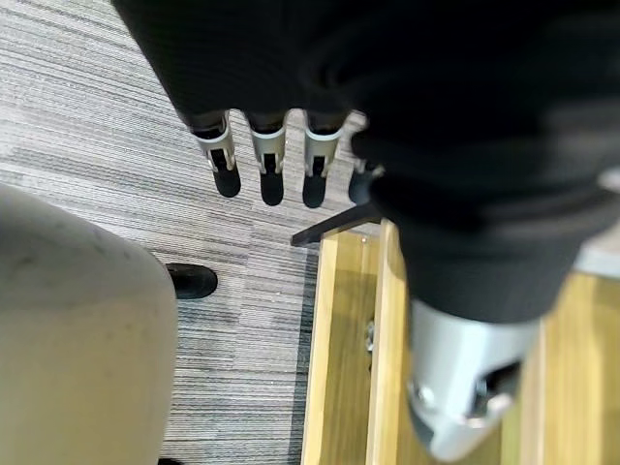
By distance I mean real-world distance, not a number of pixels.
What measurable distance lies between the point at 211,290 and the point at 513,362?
1.782 ft

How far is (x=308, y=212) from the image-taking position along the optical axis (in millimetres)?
644

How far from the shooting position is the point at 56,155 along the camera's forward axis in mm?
492

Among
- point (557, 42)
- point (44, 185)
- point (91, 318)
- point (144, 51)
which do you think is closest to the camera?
point (557, 42)

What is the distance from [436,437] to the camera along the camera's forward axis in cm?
7.8

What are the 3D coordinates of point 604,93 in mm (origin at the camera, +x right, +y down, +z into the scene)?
(36, -20, 37)

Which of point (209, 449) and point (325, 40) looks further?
point (209, 449)

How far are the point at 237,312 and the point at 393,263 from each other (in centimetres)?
33.5

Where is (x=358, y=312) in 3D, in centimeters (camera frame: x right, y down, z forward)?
(7.3, 11.2, 54.0)

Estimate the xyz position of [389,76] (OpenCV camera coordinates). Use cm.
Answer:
(1.1, -2.8, 4.9)

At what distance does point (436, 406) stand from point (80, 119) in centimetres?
66.6

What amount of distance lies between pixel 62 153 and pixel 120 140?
0.292 feet

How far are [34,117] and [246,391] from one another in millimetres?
589

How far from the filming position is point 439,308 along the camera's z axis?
0.201 ft

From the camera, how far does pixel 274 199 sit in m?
0.180

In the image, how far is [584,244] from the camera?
52 mm

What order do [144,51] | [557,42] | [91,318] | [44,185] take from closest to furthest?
[557,42] < [144,51] < [91,318] < [44,185]

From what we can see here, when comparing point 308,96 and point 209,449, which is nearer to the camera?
point 308,96

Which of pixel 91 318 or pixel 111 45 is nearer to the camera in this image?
pixel 91 318

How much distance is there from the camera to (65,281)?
5.54 inches

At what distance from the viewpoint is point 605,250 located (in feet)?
0.732

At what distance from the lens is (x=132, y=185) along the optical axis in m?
0.528

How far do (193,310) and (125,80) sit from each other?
431 millimetres
